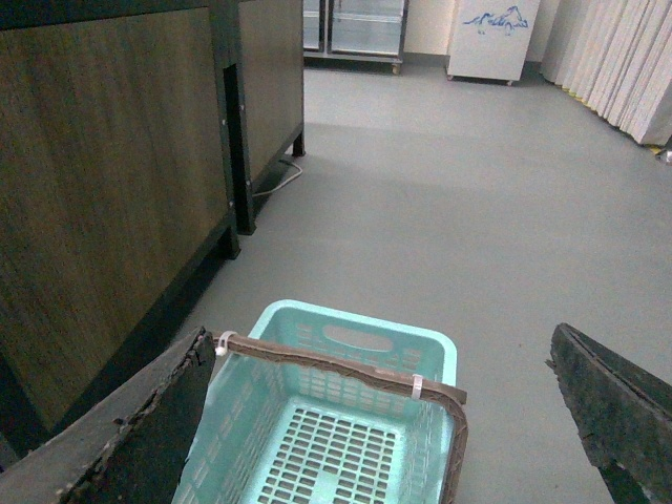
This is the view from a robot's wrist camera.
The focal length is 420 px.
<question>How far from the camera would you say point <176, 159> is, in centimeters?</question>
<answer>73.2 cm</answer>
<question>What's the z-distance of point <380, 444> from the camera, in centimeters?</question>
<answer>65.5 cm</answer>
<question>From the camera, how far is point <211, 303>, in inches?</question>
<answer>36.5 in</answer>
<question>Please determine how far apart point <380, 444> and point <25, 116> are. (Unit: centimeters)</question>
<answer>62.9 cm</answer>
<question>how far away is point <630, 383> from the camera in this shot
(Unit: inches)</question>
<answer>3.0 in</answer>
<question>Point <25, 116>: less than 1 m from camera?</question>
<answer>yep</answer>
